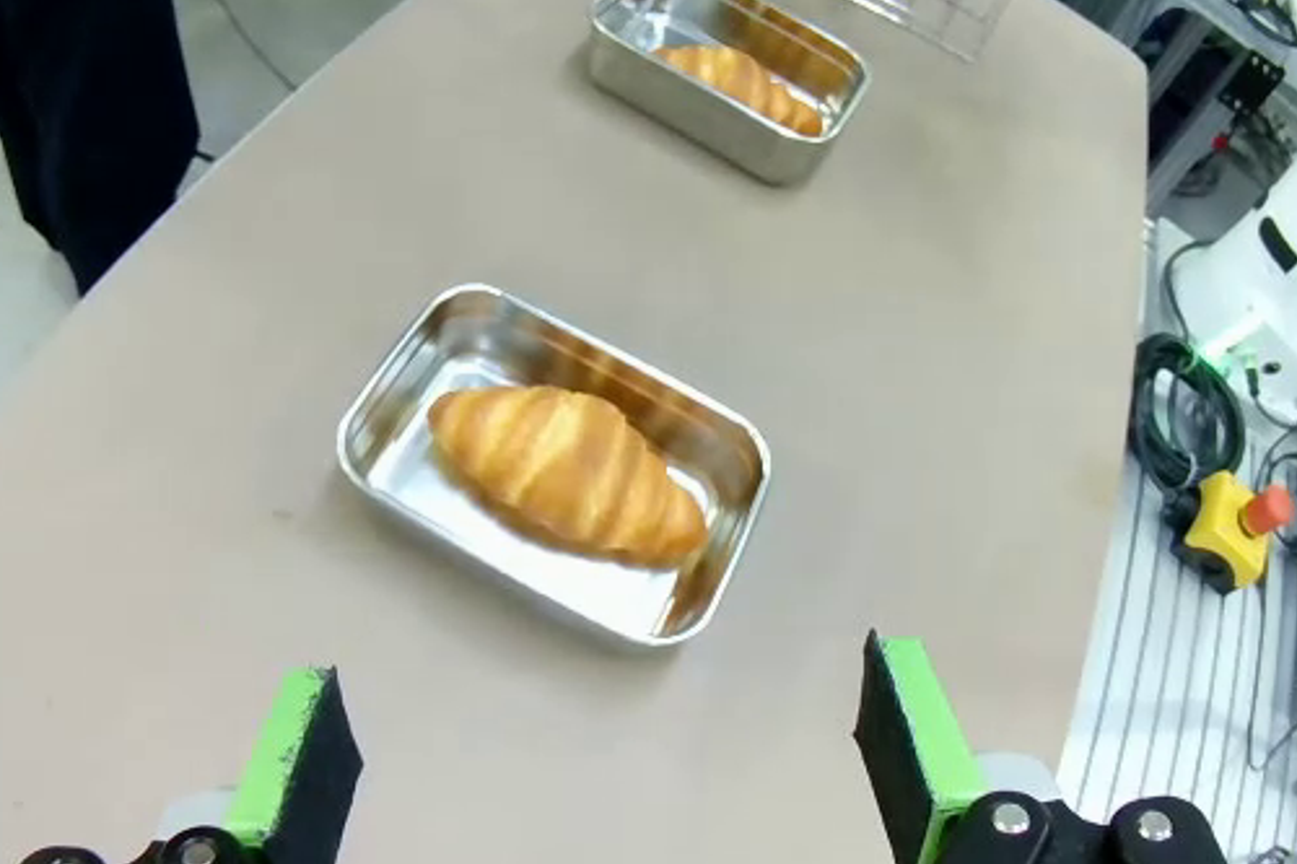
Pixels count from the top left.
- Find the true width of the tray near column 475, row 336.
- 4.8 inches
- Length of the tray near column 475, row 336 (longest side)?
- 7.6 inches
